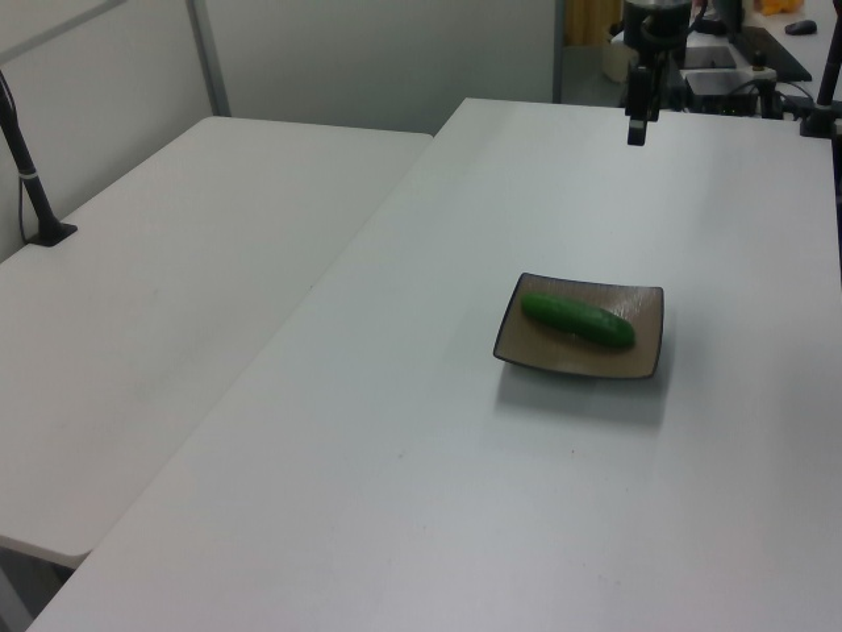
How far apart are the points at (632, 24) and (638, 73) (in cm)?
6.5
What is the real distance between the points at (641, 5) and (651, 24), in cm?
2.6
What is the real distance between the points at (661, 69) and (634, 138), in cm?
9.0
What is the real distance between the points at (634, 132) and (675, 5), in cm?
15.4
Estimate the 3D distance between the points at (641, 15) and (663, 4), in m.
0.03
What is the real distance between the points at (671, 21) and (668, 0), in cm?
2.8
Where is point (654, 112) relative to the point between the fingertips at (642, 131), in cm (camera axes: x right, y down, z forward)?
2.3, -3.1, 2.5
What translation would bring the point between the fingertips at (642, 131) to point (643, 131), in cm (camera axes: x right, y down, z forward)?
-1.2, 1.2, -5.1
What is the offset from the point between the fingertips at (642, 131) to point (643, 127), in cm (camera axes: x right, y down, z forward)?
-1.3, 0.7, -5.3
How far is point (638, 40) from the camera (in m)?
0.98
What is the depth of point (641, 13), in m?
0.97
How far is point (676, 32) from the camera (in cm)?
97.1
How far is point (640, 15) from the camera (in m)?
0.97
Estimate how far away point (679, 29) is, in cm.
97.1
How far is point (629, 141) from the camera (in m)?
1.04
